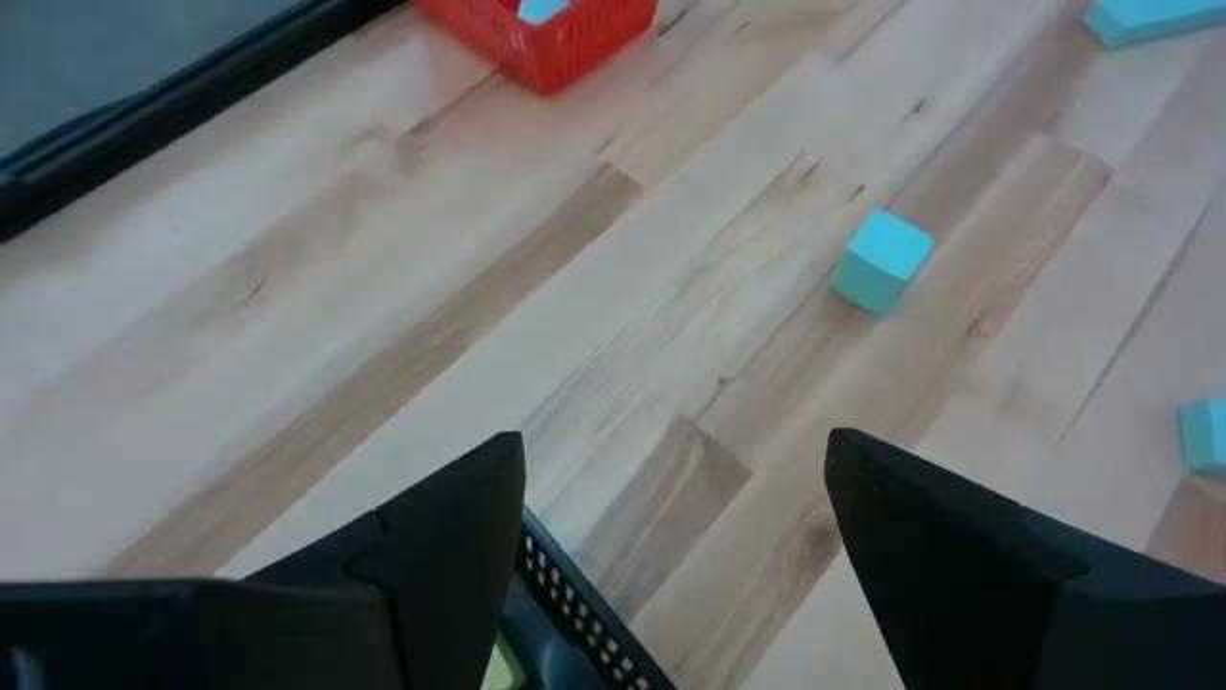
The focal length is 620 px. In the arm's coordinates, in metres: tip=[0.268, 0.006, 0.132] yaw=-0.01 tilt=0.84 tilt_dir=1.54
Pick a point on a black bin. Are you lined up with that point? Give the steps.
Black bin: at (566, 595)
Spot straight below the gripper: (639, 582)
Offset right in the picture ~ -0.026 m
Offset up in the picture ~ -0.009 m
Picture right, in the arm's axes = (cos(yaw), sin(yaw)) = (cos(-0.01), sin(-0.01)) = (1.000, -0.010)
Picture up, in the arm's axes = (-sin(yaw), cos(yaw)) = (0.010, 1.000)
Move = offset right * picture right + offset up * picture up = -0.026 * (1.000, -0.010) + (-0.009) * (0.010, 1.000) = (-0.026, -0.009) m
Goal = tip + move = (0.268, 0.006) + (-0.026, -0.009) = (0.242, -0.003) m
Distance to move = sqrt((-0.026)**2 + (-0.009)**2) = 0.028 m
Lined up (within 0.02 m)? 0.028 >= 0.02, so no
